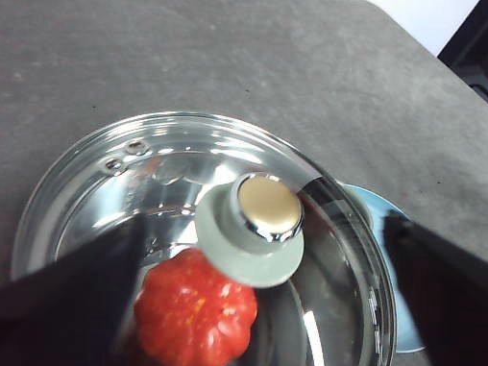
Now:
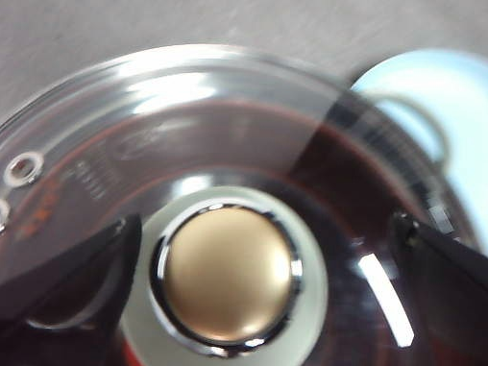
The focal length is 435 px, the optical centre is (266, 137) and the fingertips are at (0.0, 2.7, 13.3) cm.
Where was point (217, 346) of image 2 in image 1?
[263, 231]
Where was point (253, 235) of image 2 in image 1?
[282, 192]
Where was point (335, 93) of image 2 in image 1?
[317, 173]
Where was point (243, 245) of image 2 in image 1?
[278, 195]
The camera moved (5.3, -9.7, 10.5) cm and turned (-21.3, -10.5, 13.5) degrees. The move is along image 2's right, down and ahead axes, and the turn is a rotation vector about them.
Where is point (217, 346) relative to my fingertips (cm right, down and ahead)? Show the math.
In image 1: (263, 231)
Lens distortion: small
With the camera's turn undone = (263, 231) rotated by (21.3, 10.5, -13.5) degrees = (346, 57)
Disparity in y = 57 - 346 = -289 px
Pixels from centre = 57 - 137 = -80 px
Depth = (focal length * move down - pixels from centre * move ahead) / disparity = (435 * (-9.7) - (-80) * 10.5) / (-289) = (-4219.5 - (-840)) / (-289) = -3379.5 / (-289) = 11.7 cm
Right of the camera = (x - centre x) * depth / focal length = (217 - 266) * 11.7 / 435 = -1.3 cm
Down from the camera = (y - centre y) * depth / focal length = (346 - 137) * 11.7 / 435 = 5.6 cm
Offset = (right, down, depth) - fingertips = (-1.3, 5.6, 11.7) - (0.0, 2.7, 13.3) = (-1.3, 2.9, -1.6) cm
Would the fingertips close on that exact spot? no
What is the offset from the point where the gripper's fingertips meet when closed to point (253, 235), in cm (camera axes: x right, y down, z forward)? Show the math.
In image 1: (282, 192)
Lens distortion: small
With the camera's turn undone = (282, 192) rotated by (21.3, 10.5, -13.5) degrees = (358, 13)
Disparity in y = 13 - 235 = -222 px
Pixels from centre = 13 - 137 = -124 px
Depth = (focal length * move down - pixels from centre * move ahead) / disparity = (435 * (-9.7) - (-124) * 10.5) / (-222) = (-4219.5 - (-1302)) / (-222) = -2917.5 / (-222) = 13.1 cm
Right of the camera = (x - centre x) * depth / focal length = (253 - 266) * 13.1 / 435 = -0.4 cm
Down from the camera = (y - centre y) * depth / focal length = (235 - 137) * 13.1 / 435 = 3.0 cm
Offset = (right, down, depth) - fingertips = (-0.4, 3.0, 13.1) - (0.0, 2.7, 13.3) = (-0.4, 0.3, -0.2) cm
Would the fingertips close on that exact spot? yes
